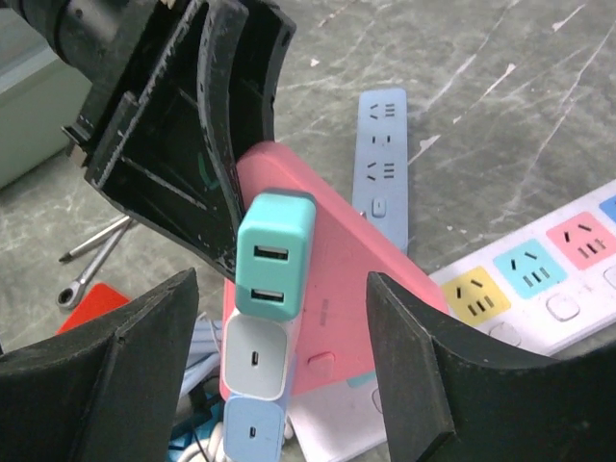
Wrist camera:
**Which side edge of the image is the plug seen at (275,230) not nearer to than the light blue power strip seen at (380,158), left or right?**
right

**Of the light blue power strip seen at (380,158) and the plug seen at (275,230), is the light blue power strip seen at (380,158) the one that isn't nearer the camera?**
yes

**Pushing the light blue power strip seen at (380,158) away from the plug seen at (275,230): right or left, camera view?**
right

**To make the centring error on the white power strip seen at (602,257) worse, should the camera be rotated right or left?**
left

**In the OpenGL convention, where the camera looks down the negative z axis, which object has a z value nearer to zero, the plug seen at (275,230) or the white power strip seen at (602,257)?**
the plug

